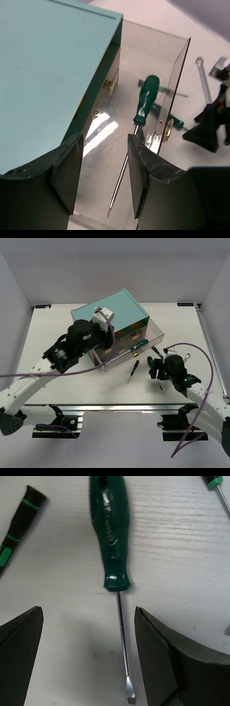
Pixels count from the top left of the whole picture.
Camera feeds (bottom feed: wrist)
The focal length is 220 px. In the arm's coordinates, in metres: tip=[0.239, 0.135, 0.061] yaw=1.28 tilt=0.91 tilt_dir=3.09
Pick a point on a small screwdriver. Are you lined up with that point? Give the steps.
Small screwdriver: pixel (12, 539)
Where the gripper would land if it went straight down: (105, 606)
Gap right in the picture ≈ -0.086 m
Gap up in the picture ≈ 0.060 m
Picture right, in the arm's axes = (cos(yaw), sin(yaw)) = (cos(1.28), sin(1.28)) = (0.287, 0.958)
Picture up, in the arm's axes = (-sin(yaw), cos(yaw)) = (-0.958, 0.287)
Move = gap right × picture right + gap up × picture up = -0.086 × (0.287, 0.958) + 0.060 × (-0.958, 0.287) = (-0.082, -0.065) m
Goal = tip + move = (0.239, 0.135) + (-0.082, -0.065) = (0.157, 0.070) m
Length of the move = √((-0.082)² + (-0.065)²) = 0.105 m
Lined up (within 0.02 m)? 0.105 ≥ 0.02, so no
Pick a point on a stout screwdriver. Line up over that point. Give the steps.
Stout screwdriver: pixel (110, 533)
Where the gripper would land if it went straight down: (105, 606)
Gap right in the picture ≈ 0.009 m
Gap up in the picture ≈ 0.057 m
Picture right, in the arm's axes = (cos(yaw), sin(yaw)) = (cos(1.28), sin(1.28)) = (0.287, 0.958)
Picture up, in the arm's axes = (-sin(yaw), cos(yaw)) = (-0.958, 0.287)
Move = gap right × picture right + gap up × picture up = 0.009 × (0.287, 0.958) + 0.057 × (-0.958, 0.287) = (-0.052, 0.025) m
Goal = tip + move = (0.239, 0.135) + (-0.052, 0.025) = (0.187, 0.160) m
Length of the move = √((-0.052)² + 0.025²) = 0.058 m
Lined up before moving (within 0.02 m)? 0.058 ≥ 0.02, so no
